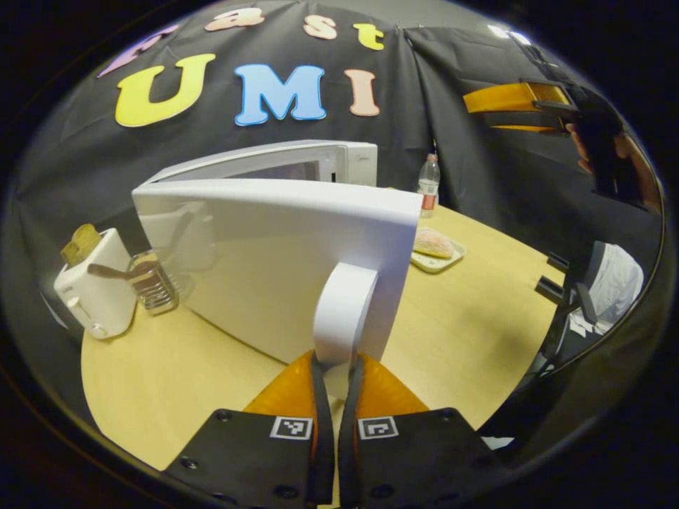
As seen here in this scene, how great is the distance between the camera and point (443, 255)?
1.568ft

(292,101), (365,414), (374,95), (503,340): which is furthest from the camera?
(374,95)

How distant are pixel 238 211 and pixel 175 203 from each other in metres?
0.080

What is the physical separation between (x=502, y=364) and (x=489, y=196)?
94.4cm

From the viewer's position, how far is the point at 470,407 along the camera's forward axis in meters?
0.195

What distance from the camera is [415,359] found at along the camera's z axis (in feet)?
0.913

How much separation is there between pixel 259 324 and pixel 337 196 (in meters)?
0.171

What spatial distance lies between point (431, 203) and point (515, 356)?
535mm

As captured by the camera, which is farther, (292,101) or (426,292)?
(292,101)

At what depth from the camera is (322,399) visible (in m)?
0.081

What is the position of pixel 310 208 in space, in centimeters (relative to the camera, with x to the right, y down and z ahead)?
(-1.4, -2.5, 10.6)

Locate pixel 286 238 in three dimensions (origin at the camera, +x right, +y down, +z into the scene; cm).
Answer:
(-3.0, -1.0, 12.3)

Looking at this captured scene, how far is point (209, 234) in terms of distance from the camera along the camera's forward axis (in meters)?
0.150

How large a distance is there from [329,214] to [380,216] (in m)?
0.024

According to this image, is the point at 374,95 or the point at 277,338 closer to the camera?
the point at 277,338

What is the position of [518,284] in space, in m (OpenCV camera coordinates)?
(0.417, 0.076, 0.401)

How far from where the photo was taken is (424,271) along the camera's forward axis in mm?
460

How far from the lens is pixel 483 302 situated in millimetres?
368

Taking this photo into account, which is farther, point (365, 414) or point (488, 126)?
point (488, 126)

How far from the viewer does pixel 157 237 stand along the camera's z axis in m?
0.199

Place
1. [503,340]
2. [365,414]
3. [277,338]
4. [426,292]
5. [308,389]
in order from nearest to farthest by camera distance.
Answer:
[365,414], [308,389], [277,338], [503,340], [426,292]

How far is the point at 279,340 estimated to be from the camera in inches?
8.23

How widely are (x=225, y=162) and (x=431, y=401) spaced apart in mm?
471
